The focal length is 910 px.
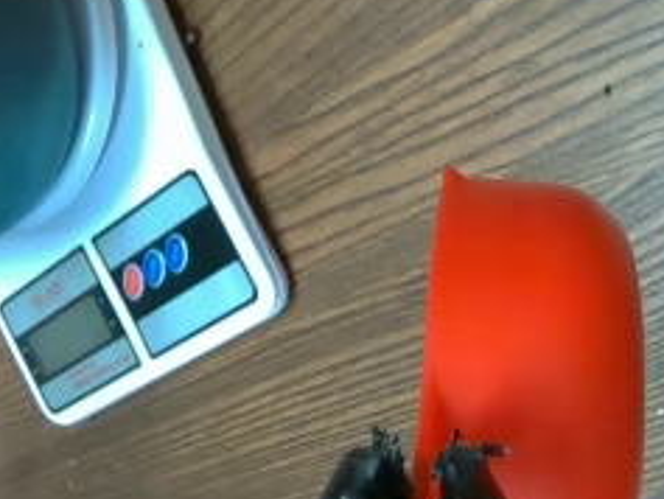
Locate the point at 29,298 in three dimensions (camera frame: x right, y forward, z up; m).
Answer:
(-0.130, 0.417, -0.020)

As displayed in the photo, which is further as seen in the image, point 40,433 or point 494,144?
point 40,433

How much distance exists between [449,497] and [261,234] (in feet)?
0.886

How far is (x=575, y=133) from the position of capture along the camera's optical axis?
277mm

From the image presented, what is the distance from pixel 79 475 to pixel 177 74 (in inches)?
8.02

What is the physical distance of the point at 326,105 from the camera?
0.334 m

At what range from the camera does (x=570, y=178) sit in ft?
0.919

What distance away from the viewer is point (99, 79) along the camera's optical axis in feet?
1.145

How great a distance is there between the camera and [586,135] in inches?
10.82

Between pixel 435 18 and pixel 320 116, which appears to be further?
pixel 320 116

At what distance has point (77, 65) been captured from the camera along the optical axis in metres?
0.340

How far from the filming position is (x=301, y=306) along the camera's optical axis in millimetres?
353

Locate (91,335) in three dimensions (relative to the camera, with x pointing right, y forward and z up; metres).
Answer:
(-0.099, 0.401, -0.035)

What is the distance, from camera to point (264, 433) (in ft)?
1.226

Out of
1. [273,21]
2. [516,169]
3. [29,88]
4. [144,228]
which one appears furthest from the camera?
[144,228]

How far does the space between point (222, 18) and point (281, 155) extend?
0.200 feet

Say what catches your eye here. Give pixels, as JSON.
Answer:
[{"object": "orange-red scoop", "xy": [530, 371]}]

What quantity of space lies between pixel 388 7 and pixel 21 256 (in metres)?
0.204
